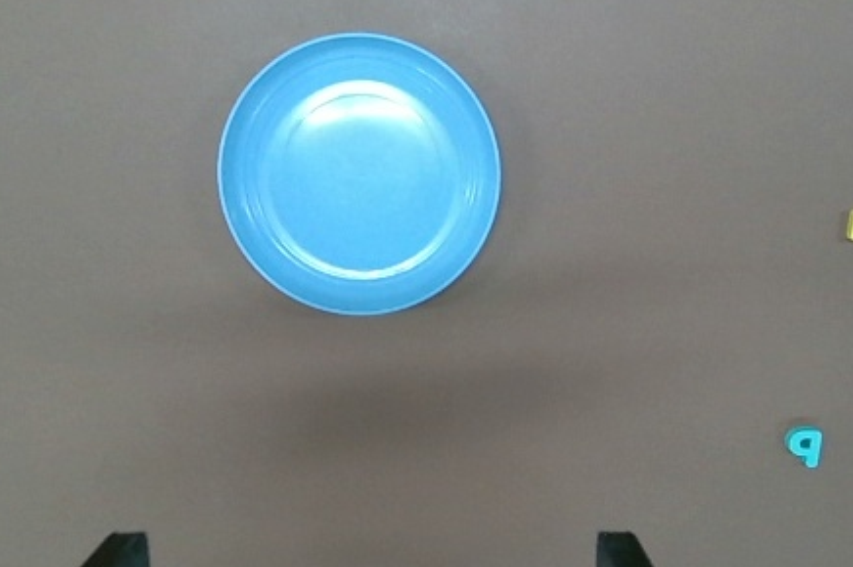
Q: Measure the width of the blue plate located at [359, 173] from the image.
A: about 19.8 centimetres
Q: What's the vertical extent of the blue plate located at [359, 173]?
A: about 1.7 centimetres
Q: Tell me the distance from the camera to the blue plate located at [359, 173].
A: about 54.9 centimetres
